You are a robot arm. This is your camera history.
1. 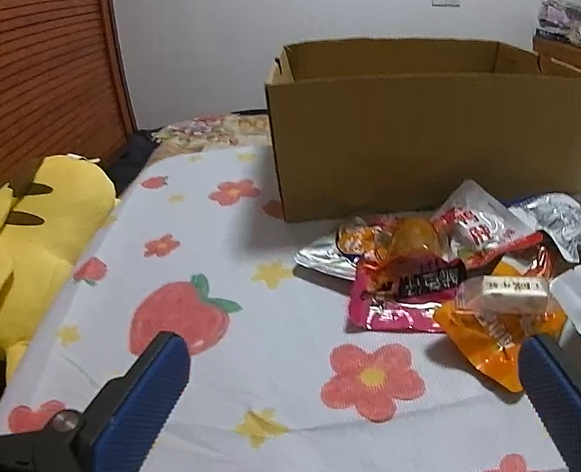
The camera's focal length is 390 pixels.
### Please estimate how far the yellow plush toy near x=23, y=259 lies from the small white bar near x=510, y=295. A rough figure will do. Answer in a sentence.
I'd say 64 cm.

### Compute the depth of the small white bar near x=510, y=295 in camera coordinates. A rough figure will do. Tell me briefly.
Depth: 19 cm.

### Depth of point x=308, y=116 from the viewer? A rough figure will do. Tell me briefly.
28 cm, roughly.

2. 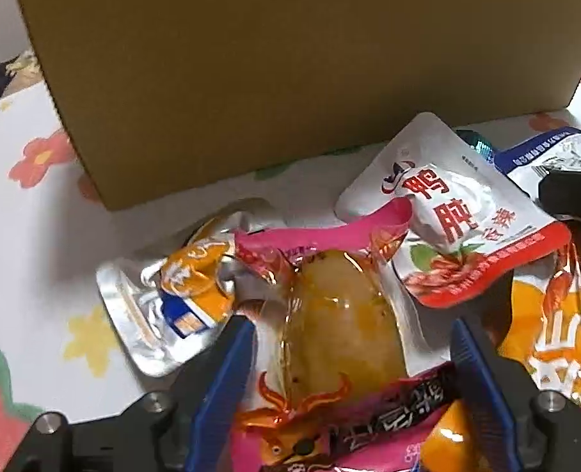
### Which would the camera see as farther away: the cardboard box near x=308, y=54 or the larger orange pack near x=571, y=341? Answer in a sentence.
My answer is the cardboard box.

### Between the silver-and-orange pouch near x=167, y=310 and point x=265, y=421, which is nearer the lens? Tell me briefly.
Closer: point x=265, y=421

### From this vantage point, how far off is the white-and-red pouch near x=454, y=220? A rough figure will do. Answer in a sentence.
Its depth is about 14 cm.

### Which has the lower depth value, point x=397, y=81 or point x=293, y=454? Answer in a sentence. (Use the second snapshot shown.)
It looks like point x=293, y=454 is nearer.

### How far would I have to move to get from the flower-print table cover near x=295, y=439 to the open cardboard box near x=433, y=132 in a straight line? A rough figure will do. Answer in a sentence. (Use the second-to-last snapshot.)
My estimate is 24 cm.

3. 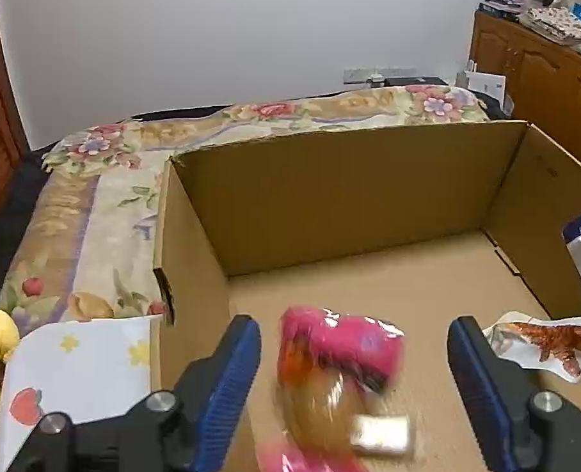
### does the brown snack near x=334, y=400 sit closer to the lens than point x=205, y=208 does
yep

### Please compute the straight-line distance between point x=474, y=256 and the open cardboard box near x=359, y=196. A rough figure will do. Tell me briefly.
About 13 cm, straight-line.

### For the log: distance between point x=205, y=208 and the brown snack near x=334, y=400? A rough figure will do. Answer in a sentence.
That's roughly 16 cm.

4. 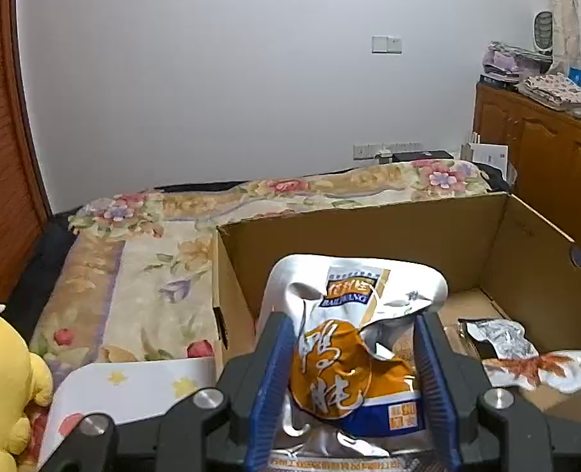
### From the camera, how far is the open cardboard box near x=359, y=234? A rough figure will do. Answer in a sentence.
I'd estimate 36 cm.

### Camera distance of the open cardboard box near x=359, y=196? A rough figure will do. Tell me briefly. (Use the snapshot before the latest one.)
Depth: 31 cm.

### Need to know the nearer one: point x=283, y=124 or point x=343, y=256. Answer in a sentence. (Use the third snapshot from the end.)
Pretty sure it's point x=343, y=256.

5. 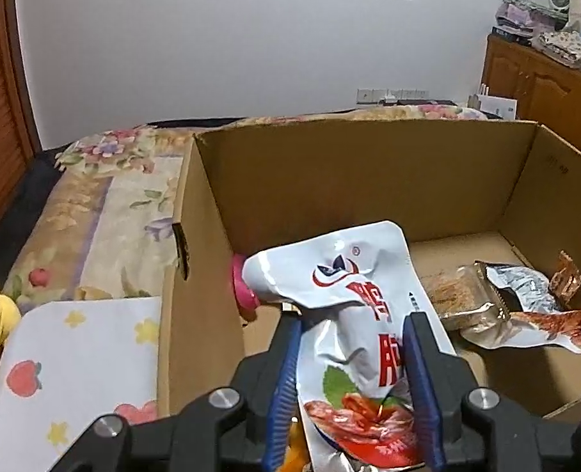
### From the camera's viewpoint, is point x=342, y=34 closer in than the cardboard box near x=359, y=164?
nope

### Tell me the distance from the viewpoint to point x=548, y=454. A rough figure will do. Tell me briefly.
Approximately 6 cm.

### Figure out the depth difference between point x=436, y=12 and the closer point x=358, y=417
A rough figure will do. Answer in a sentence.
Point x=436, y=12 is farther by 162 cm.

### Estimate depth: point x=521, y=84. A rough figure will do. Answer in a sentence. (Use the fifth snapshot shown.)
It's 163 cm away.

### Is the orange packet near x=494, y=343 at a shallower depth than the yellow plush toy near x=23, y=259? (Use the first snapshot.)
yep

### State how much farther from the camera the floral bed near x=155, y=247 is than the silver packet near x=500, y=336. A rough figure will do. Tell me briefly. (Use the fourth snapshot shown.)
Approximately 71 cm.

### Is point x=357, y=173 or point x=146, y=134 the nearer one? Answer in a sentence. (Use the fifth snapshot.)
The closer one is point x=357, y=173.

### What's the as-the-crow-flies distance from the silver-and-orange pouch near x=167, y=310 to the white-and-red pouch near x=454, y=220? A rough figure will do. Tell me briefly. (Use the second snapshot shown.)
Roughly 11 cm.

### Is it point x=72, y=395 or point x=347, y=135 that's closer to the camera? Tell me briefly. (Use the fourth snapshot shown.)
Point x=72, y=395, it seems.

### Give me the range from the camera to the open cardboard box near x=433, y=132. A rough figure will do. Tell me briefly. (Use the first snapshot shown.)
Close to 29 cm.

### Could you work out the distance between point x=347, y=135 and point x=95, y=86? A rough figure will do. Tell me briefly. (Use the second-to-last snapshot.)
About 138 cm, straight-line.

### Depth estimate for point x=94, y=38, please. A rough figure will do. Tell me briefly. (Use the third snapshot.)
Maybe 155 cm.

